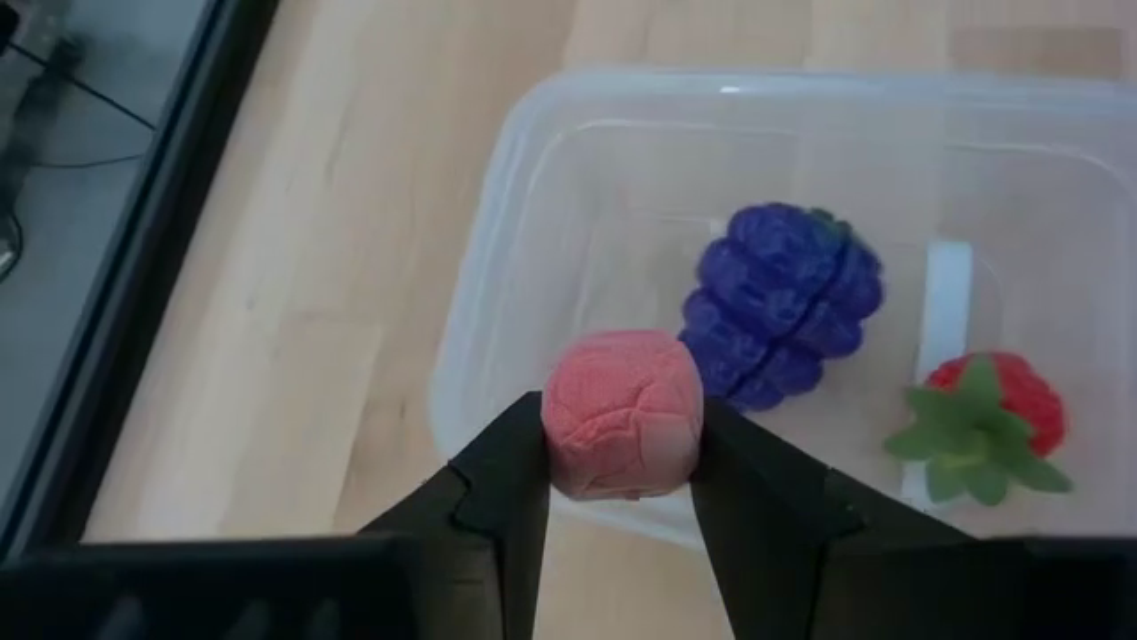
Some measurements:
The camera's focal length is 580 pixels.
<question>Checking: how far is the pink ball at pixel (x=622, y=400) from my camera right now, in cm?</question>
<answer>8.8cm.</answer>
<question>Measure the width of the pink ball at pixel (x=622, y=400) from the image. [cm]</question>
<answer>2.5cm.</answer>
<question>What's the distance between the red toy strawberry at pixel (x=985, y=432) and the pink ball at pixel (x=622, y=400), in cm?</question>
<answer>10.6cm.</answer>
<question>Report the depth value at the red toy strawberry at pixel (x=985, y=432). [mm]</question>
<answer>138mm.</answer>
